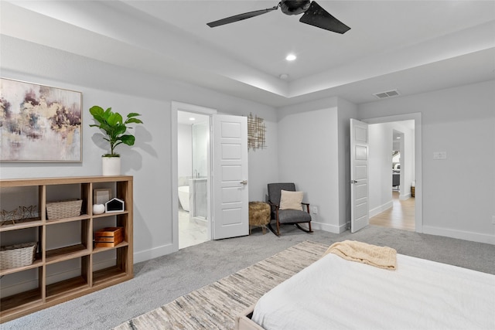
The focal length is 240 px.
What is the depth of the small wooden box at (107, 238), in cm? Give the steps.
Edges: (93, 236), (124, 236)
Actual size ≈ 32.6 cm
Size in the image = 124 − 93 = 31 px
Distance = focal length × actual size ÷ size in the image = 240 × 32.6 ÷ 31 = 252.4 cm
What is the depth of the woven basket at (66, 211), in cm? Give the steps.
Edges: (45, 211), (81, 207)
Actual size ≈ 34.8 cm
Size in the image = √((81 − 45)² + (211 − 207)²) = 36 px
Distance = focal length × actual size ÷ size in the image = 240 × 34.8 ÷ 36 = 232.0 cm
